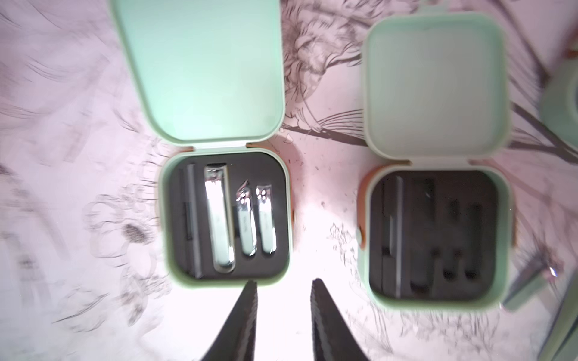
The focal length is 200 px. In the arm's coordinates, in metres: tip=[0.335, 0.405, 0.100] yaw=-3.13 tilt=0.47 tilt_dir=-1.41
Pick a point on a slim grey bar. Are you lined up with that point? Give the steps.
Slim grey bar: pixel (193, 219)
Going straight down, the gripper lands at: (292, 243)
Gap right in the picture ~ -0.083 m
Gap up in the picture ~ 0.017 m
Picture right, in the arm's axes = (cos(yaw), sin(yaw)) = (cos(-3.13), sin(-3.13)) = (-1.000, -0.012)
Picture up, in the arm's axes = (-sin(yaw), cos(yaw)) = (0.012, -1.000)
Move = gap right * picture right + gap up * picture up = -0.083 * (-1.000, -0.012) + 0.017 * (0.012, -1.000) = (0.083, -0.016) m
Goal = tip + move = (0.335, 0.405) + (0.083, -0.016) = (0.418, 0.389) m
Distance to move = sqrt(0.083**2 + (-0.016)**2) = 0.085 m
Lined up (within 0.02 m)? 0.085 >= 0.02, so no
